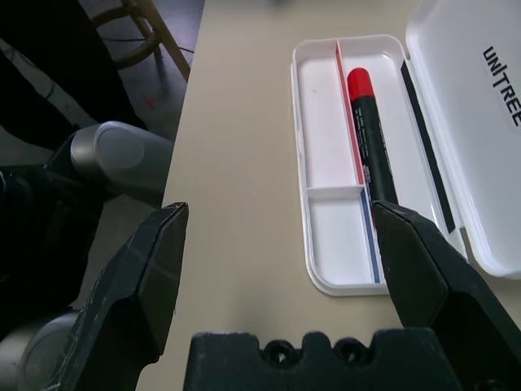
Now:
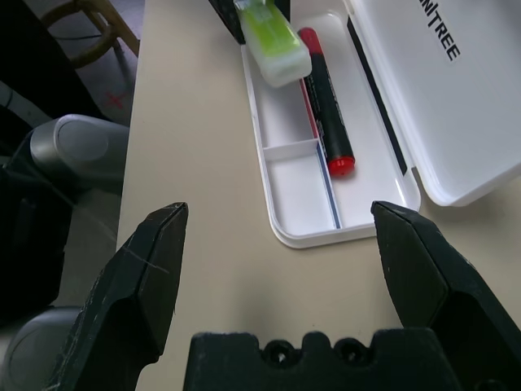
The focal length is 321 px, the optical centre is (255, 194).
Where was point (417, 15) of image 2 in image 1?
[481, 73]
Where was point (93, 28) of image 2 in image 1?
[137, 32]
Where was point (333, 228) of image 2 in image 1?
[371, 282]
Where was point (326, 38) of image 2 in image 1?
[378, 81]
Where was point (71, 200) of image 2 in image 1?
[101, 204]
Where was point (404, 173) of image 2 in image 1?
[450, 231]
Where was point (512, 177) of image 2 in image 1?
out of view
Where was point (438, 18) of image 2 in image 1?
[505, 80]
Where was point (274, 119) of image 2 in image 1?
[320, 158]
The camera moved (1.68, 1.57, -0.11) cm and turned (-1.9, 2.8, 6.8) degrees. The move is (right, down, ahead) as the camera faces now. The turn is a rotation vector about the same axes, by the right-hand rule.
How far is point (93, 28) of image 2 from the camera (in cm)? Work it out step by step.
In image 1: (137, 32)
Lens distortion: small
Without the rotation = (137, 32) rotated by (1.9, -2.8, -6.8) degrees = (97, 32)
Parallax in x = 97 - 93 = 4 px, too small to triangulate
Depth ≈ 136.4 cm
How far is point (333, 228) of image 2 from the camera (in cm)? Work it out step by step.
In image 1: (371, 282)
Lens distortion: small
Without the rotation = (371, 282) rotated by (1.9, -2.8, -6.8) degrees = (361, 256)
Parallax in x = 361 - 333 = 28 px
Pixels from centre = 361 - 255 = 106 px
Depth = (focal length * move right - pixels from centre * move ahead) / parallax = (321 * 1.68 - 106 * (-0.11)) / 28 = (539.28 - (-11.66)) / 28 = 550.94 / 28 = 19.7 cm
